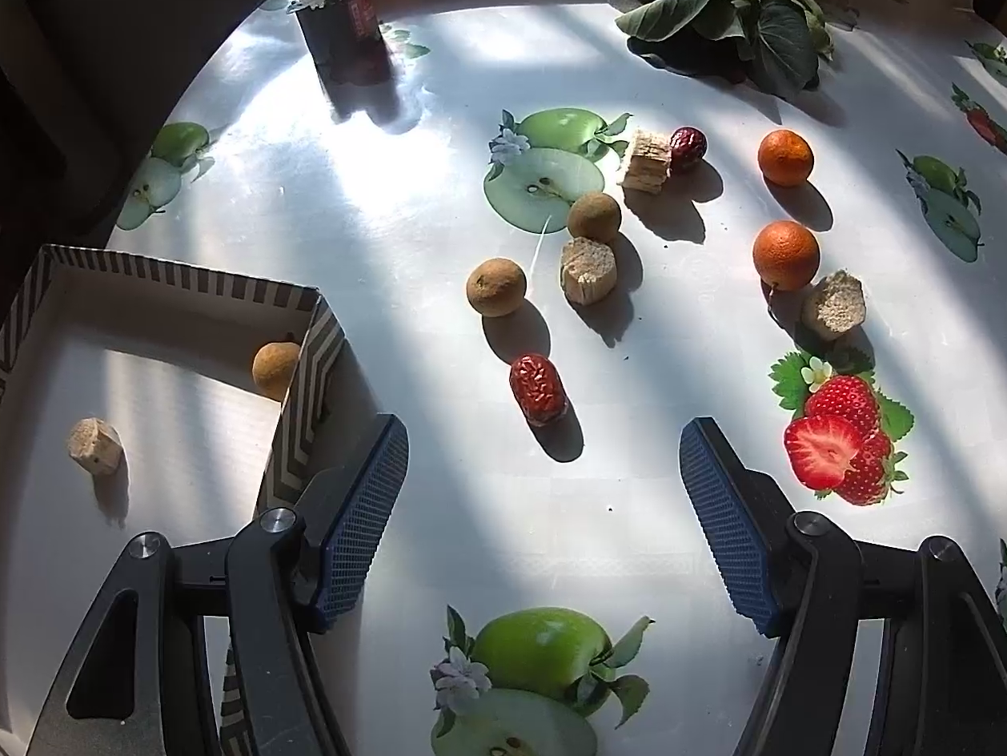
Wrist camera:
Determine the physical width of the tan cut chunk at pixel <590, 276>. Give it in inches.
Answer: 0.9
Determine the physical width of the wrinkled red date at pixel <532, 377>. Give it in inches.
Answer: 0.7
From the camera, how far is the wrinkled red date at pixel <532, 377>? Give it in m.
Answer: 0.183
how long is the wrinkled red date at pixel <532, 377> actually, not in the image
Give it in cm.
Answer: 2.7
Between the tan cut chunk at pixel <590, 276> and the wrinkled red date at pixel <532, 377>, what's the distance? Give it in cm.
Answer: 4.9
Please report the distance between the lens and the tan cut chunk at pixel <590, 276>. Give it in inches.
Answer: 8.0
